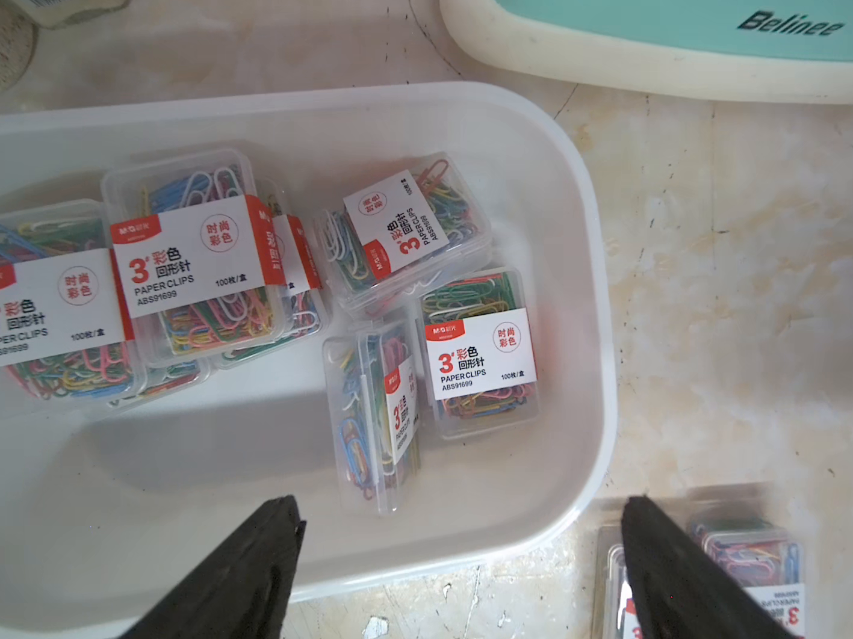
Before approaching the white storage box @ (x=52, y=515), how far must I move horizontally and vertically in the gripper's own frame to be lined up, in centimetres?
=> left 16.1 cm; down 6.0 cm
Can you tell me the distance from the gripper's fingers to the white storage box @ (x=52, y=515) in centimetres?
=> 17.8 cm
